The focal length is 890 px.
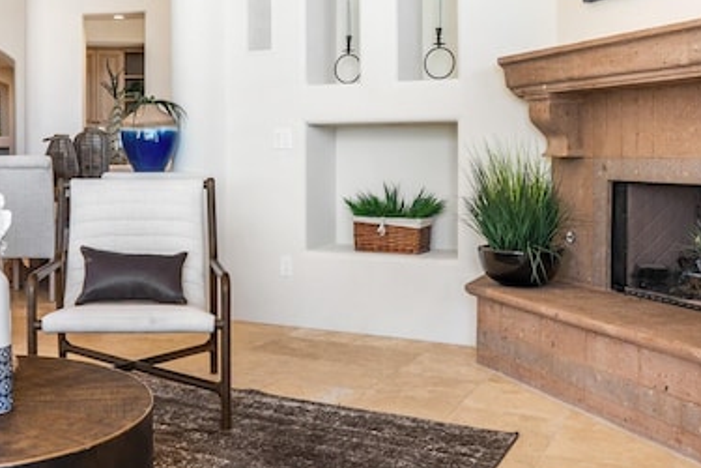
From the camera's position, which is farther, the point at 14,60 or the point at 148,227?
the point at 14,60

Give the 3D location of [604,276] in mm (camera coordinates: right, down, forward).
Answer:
(1126, 185, 4093)

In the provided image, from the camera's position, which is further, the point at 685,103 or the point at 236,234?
the point at 236,234

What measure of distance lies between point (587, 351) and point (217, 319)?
143 centimetres

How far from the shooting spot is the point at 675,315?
3.48 meters

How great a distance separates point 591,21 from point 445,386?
1750 mm

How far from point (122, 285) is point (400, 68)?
7.12ft

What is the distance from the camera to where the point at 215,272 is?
3.41 metres

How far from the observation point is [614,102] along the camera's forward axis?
3.98 meters

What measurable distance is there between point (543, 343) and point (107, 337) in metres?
2.27

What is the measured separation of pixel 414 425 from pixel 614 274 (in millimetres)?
1338

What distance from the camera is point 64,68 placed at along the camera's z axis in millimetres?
8349

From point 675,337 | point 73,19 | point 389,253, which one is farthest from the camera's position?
point 73,19

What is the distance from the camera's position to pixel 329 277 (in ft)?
16.4

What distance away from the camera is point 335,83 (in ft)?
17.2

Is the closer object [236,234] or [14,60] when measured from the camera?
[236,234]

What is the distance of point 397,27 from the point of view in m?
4.79

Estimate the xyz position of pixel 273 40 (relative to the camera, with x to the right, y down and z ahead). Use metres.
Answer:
(-0.44, -1.11, 5.04)

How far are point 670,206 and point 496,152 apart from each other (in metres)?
0.91

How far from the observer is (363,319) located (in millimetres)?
4944

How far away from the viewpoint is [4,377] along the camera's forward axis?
200 centimetres

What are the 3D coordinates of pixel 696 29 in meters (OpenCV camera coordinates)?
(1.16, -0.69, 3.10)

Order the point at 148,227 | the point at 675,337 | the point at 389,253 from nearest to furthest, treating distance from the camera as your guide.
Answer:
the point at 675,337 < the point at 148,227 < the point at 389,253
